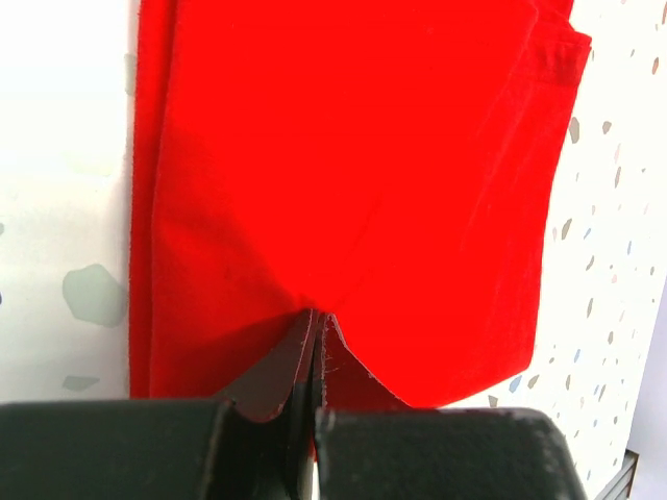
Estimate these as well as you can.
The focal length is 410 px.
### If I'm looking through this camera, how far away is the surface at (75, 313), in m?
0.104 metres

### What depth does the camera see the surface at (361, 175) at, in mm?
154 millimetres

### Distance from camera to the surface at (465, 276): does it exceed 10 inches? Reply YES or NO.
NO

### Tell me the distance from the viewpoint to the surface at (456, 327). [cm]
21.4 centimetres

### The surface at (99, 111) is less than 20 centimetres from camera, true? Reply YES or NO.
YES

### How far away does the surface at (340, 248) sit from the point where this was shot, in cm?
15.5 centimetres

